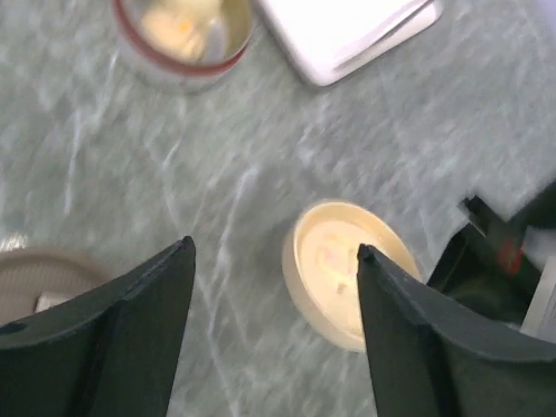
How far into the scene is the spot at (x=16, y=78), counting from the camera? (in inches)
It's about 13 inches away.
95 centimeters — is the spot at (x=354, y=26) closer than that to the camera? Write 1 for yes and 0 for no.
1
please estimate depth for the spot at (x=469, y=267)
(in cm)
I'd estimate 29 centimeters.
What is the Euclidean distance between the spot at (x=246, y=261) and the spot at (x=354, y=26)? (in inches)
Best guess: 12 inches.
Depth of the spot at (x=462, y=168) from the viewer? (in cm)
I'd estimate 57 centimeters.
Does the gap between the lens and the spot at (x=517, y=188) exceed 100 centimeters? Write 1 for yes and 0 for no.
0
